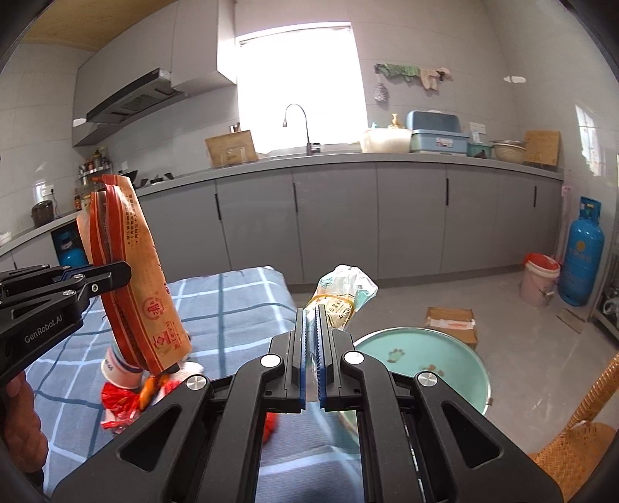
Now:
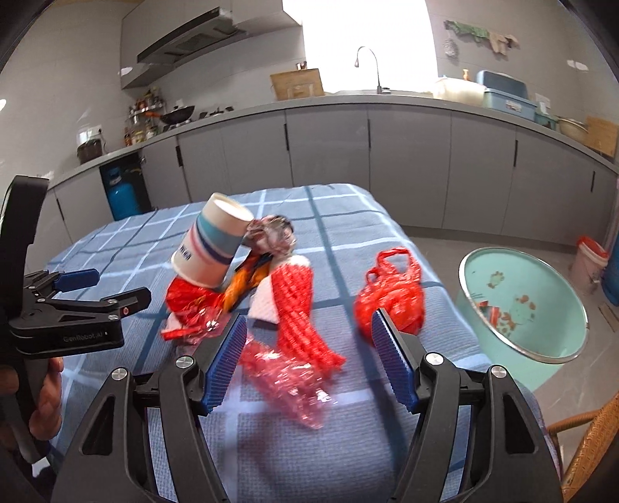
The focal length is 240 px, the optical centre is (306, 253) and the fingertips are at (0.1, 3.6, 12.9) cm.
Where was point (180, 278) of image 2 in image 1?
[108, 382]
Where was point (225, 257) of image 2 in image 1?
[136, 369]
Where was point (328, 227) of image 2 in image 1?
[227, 326]
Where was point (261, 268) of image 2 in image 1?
[165, 373]
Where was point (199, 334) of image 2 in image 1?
[126, 425]
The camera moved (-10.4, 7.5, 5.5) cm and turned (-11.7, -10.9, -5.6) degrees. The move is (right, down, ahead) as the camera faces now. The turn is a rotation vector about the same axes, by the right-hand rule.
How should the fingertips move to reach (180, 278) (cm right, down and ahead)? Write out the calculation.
In image 1: (108, 382)
Lens distortion: too large to triangulate
Estimated depth ≈ 22.3 cm
Right of the camera ≈ -13.1 cm
Down from the camera ≈ 2.6 cm
Offset = (right, down, depth) − fingertips = (-13.1, 2.6, 22.3) − (0.1, 3.6, 12.9) = (-13.2, -1.0, 9.4) cm
Is that point where the fingertips would close? no
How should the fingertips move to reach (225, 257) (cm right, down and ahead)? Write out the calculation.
In image 1: (136, 369)
Lens distortion: too large to triangulate
Estimated depth ≈ 23.6 cm
Right of the camera ≈ -8.3 cm
Down from the camera ≈ 0.4 cm
Offset = (right, down, depth) − fingertips = (-8.3, 0.4, 23.6) − (0.1, 3.6, 12.9) = (-8.4, -3.2, 10.7) cm
Is that point where the fingertips would close? no
